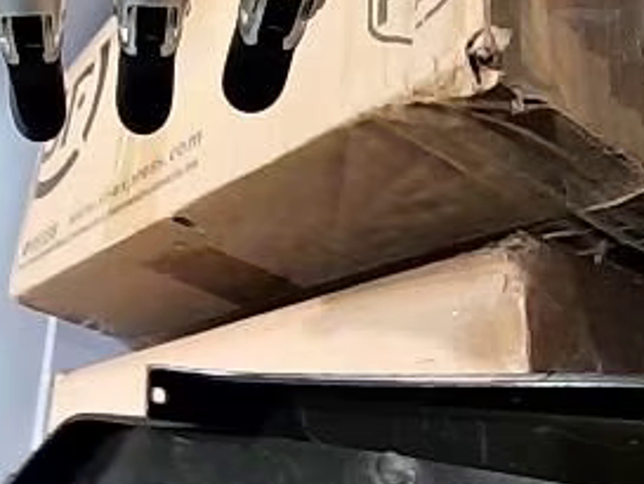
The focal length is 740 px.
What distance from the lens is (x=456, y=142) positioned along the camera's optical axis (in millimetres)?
254

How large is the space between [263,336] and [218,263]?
36 millimetres

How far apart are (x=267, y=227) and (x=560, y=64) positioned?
0.359 feet

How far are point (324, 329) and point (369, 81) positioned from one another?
0.103 m

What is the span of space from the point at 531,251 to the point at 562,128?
4.9 centimetres

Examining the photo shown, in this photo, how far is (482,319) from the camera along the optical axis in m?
0.271

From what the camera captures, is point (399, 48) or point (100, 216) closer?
point (399, 48)

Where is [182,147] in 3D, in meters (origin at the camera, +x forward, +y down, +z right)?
(0.294, -0.038, -0.054)

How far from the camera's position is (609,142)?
0.859 ft

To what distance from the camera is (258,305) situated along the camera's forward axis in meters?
0.344

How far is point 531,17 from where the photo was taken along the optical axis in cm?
24.8

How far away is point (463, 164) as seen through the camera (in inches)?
10.35

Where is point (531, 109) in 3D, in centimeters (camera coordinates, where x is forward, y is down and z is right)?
(24.2, -3.8, 5.8)

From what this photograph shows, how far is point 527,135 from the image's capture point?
252mm

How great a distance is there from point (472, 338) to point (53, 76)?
0.169 meters

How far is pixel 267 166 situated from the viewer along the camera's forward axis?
26.3 centimetres

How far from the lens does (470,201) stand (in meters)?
0.280

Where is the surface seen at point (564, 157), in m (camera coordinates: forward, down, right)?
(0.263, -0.026, 0.072)

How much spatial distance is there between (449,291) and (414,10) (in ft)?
0.317

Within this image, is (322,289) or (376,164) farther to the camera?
(322,289)
